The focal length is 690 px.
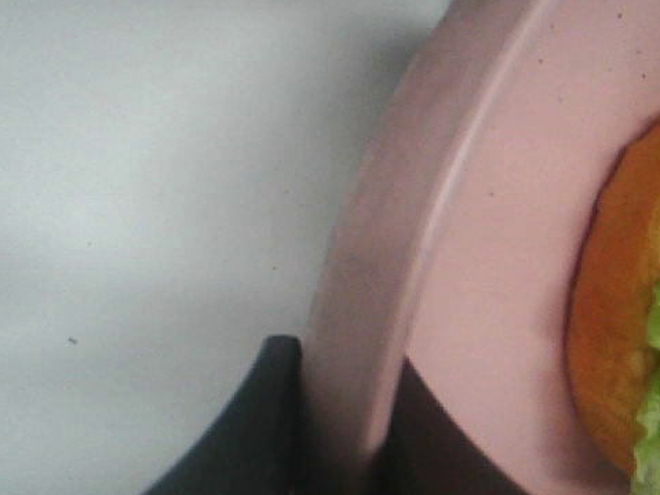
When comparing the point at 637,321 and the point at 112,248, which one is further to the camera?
the point at 112,248

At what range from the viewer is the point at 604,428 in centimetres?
14.4

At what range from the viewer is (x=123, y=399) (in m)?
0.20

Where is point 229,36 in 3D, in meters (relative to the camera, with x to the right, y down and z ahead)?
(-0.029, -0.061, 0.197)

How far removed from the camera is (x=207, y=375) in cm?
21.1

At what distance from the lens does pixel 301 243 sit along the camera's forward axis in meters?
0.22

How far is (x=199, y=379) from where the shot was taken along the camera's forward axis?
20.9 cm

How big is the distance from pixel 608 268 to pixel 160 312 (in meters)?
0.12

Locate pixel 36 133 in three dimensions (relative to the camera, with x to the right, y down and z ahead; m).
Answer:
(-0.073, -0.029, 0.171)

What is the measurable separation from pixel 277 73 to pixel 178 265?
0.214 feet

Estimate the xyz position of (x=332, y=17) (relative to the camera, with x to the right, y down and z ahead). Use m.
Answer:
(0.001, -0.073, 0.217)

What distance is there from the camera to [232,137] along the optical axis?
20.3 cm

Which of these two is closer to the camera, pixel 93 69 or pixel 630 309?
pixel 630 309

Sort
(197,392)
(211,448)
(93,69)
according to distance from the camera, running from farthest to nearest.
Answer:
(197,392) > (93,69) > (211,448)

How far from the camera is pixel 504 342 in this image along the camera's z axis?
0.14 m

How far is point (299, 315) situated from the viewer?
227mm

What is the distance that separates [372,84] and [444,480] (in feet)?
0.57

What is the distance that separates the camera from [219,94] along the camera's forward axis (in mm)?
199

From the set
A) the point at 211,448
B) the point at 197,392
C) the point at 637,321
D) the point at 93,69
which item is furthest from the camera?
the point at 197,392

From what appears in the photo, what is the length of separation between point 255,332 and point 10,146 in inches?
3.54

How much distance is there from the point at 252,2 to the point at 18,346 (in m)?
0.12

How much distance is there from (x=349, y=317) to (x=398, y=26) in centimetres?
17.2
